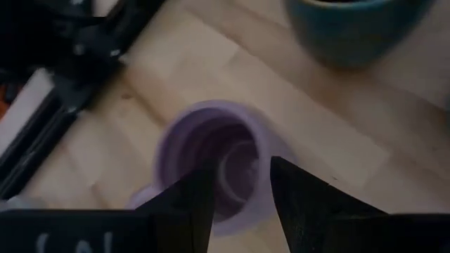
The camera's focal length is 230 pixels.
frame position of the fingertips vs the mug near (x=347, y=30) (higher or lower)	lower
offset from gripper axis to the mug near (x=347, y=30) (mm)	right 66, up 65
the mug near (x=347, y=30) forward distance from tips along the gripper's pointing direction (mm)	58
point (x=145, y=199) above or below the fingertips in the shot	below
